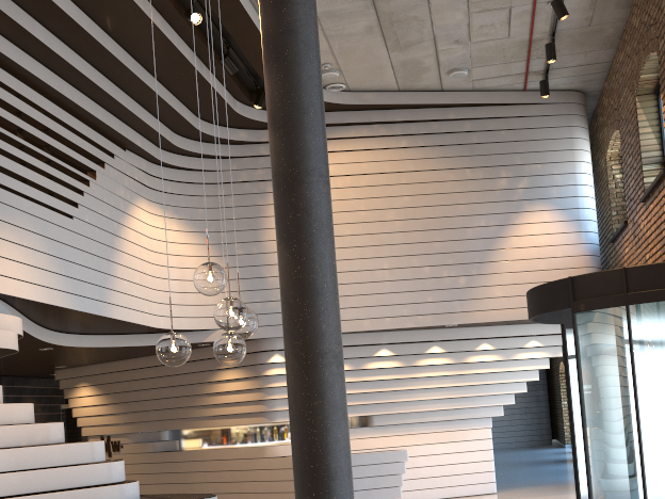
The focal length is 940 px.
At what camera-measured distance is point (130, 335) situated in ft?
44.1

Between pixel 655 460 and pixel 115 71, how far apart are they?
7.25 metres

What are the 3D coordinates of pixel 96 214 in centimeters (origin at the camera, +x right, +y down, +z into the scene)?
(-283, -41, 1136)

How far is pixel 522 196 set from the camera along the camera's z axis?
47.1 feet

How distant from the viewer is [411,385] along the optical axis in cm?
1478

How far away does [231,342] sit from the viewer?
15.1ft

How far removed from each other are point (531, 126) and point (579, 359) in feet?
18.1

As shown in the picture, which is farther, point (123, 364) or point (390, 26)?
point (123, 364)

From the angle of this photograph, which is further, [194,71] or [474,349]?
[474,349]

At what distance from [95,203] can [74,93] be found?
1.32 metres

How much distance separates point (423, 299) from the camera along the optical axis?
14.0m

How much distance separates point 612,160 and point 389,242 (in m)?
3.82

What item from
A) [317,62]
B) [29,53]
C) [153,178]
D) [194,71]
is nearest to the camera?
[317,62]

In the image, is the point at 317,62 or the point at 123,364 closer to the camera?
the point at 317,62

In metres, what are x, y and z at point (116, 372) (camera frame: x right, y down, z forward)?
(-3.75, 2.13, 16.17)

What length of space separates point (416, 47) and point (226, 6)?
305cm

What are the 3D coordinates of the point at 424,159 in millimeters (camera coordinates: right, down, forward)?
(1379, -1328, 14350)

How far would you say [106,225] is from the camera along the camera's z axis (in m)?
11.6

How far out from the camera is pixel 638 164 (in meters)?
12.1

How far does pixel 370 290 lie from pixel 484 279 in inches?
67.5

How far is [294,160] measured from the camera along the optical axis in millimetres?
6013

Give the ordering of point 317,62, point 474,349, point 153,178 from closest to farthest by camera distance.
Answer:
point 317,62 < point 153,178 < point 474,349

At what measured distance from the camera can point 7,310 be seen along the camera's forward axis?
9495mm
